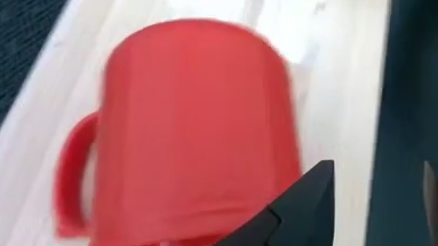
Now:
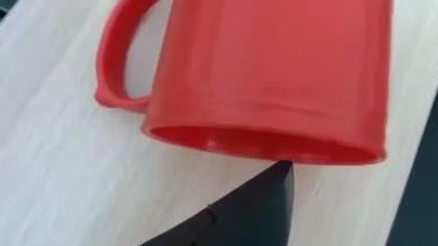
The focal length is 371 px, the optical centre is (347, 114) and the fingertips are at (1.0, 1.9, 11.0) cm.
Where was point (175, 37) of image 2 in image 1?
[101, 174]
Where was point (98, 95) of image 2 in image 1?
[58, 232]
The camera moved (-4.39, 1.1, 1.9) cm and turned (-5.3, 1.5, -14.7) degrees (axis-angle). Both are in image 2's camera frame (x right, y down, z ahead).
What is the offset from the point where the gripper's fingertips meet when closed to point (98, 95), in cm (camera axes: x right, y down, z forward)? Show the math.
Same point in image 1: (58, 232)
Lens distortion: small
Without the rotation = (58, 232) rotated by (5.3, -1.5, 14.7) degrees = (30, 120)
Shift in x = 30 − 98 = -68 px
Pixels from centre = 30 − 347 = -317 px
Depth = (focal length × move right − pixels from centre × move ahead) / shift = (371 × (-4.39) − (-317) × 1.9) / (-68) = (-1628.69 − (-602.3)) / (-68) = -1026.39 / (-68) = 15.1 cm
Right of the camera = (x − centre x) × depth / focal length = (98 − 347) × 15.1 / 371 = -10.1 cm
Down from the camera = (y − centre y) × depth / focal length = (95 − 114) × 15.1 / 371 = -0.8 cm
From the fingertips = (right, down, depth) − fingertips = (-10.1, -0.8, 15.1) − (1.0, 1.9, 11.0) = (-11.1, -2.7, 4.1) cm
If I closed now, would that point be between the fingertips? no
